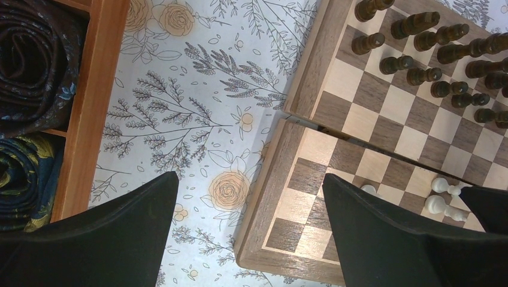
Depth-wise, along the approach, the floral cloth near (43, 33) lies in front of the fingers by 8cm.
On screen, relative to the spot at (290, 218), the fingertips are higher.
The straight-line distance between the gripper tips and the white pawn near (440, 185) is 22cm.
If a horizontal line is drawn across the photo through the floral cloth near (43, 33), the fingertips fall below it.
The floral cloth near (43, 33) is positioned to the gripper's left.
